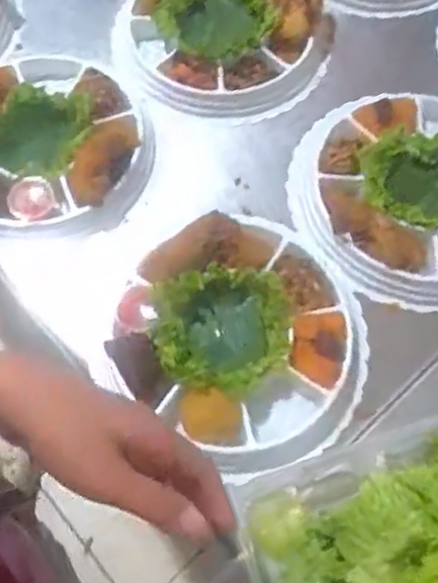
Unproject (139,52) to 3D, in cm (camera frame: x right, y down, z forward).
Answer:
(-8.3, -24.9, 68.7)

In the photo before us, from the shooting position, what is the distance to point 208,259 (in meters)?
0.569

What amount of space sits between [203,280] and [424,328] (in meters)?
0.314

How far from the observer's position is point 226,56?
2.168 ft

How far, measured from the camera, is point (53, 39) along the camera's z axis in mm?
793

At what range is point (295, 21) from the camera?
681 mm

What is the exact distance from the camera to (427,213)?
1.987 feet

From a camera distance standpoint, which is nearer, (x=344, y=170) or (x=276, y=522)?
(x=276, y=522)

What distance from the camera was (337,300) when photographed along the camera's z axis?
0.576 meters

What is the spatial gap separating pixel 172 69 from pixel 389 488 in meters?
0.435

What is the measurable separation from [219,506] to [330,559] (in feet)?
0.397

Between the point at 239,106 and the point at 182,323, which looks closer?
the point at 182,323

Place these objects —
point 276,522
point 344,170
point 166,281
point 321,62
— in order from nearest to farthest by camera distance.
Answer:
point 276,522 < point 166,281 < point 344,170 < point 321,62

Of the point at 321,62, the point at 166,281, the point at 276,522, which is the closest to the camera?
the point at 276,522

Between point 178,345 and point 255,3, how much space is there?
38.2cm

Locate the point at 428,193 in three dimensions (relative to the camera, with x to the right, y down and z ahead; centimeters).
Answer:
(18.9, -8.9, 61.8)

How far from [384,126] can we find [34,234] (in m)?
0.340

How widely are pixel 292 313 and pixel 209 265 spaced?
8.0 cm

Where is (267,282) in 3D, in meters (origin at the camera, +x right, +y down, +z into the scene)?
(0.040, -0.008, 0.571)

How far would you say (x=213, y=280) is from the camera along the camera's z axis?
57.3 centimetres

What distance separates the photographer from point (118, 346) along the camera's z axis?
1.790 feet

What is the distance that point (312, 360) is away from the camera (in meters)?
0.553
